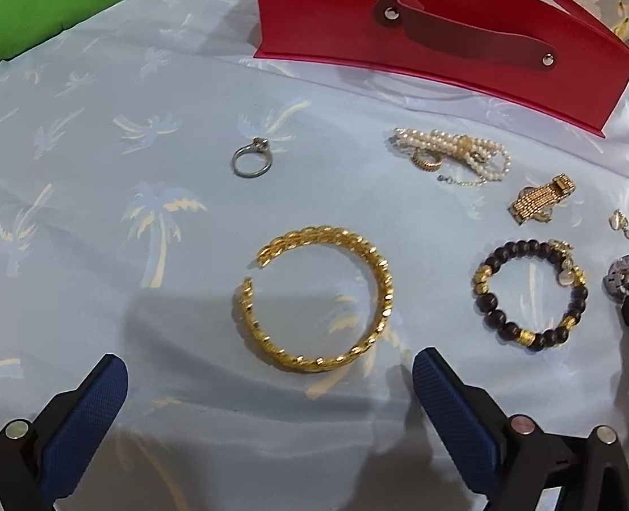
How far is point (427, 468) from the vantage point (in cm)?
10.2

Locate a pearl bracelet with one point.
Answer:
(454, 149)

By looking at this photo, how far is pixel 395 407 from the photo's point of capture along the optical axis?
0.374ft

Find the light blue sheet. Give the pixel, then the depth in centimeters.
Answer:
(39, 222), 14.4 centimeters

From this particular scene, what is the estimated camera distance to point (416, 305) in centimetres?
13.6

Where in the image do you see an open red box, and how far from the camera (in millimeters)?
[431, 30], 181 millimeters

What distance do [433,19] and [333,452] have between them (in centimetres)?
23.3

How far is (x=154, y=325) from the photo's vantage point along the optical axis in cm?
12.3

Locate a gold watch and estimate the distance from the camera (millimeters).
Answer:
(541, 202), 166 millimeters

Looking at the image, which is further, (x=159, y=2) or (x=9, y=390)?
(x=159, y=2)

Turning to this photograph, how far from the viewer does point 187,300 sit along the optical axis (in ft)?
0.43

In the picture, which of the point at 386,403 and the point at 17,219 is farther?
the point at 17,219

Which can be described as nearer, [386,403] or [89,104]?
[386,403]

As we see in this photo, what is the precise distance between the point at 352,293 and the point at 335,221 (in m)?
0.04

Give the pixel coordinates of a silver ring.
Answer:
[251,159]

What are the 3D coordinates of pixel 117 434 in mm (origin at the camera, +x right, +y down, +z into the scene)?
(-69, 66, 99)

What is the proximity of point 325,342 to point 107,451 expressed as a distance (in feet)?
0.30

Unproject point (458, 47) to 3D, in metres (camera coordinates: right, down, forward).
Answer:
(0.102, -0.137, 0.191)

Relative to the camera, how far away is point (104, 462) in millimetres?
92

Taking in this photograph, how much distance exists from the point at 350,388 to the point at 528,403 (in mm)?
78

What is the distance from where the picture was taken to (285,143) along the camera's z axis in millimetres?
180

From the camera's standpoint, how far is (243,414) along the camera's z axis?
0.11 metres

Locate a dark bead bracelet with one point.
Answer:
(528,292)
